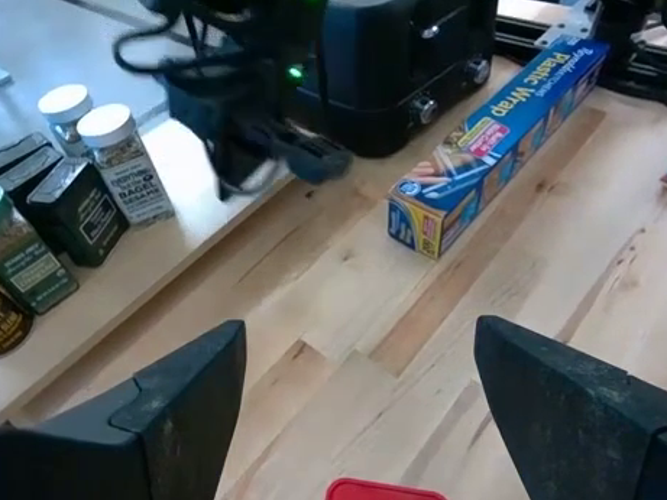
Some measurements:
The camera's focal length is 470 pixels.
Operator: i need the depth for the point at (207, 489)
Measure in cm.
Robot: It's 8.1 cm away.
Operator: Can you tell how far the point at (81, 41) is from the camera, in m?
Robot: Around 3.229 m.
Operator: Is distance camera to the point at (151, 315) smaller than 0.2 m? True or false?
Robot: false
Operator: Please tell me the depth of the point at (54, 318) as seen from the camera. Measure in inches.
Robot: I'd estimate 15.0 in.
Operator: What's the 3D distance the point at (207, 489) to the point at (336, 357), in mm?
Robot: Approximately 309 mm.
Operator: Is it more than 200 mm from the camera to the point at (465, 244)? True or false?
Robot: true
